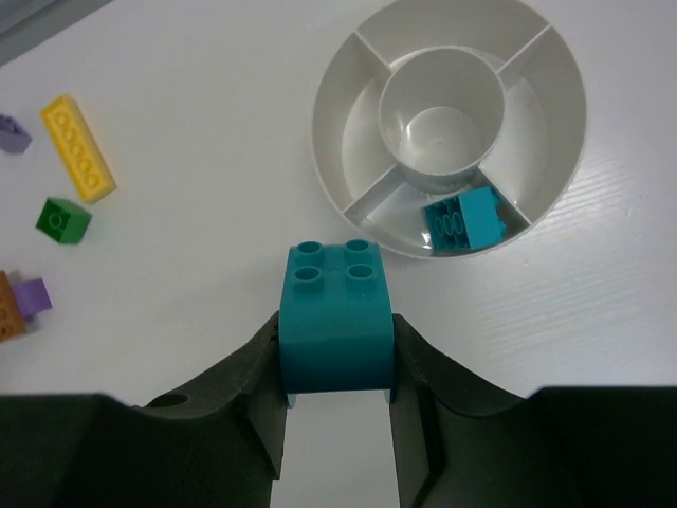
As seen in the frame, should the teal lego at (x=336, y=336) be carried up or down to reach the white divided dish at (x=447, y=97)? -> Up.
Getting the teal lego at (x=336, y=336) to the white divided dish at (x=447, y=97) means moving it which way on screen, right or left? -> Right.
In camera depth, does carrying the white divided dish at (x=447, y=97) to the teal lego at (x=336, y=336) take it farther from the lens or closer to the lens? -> Closer.
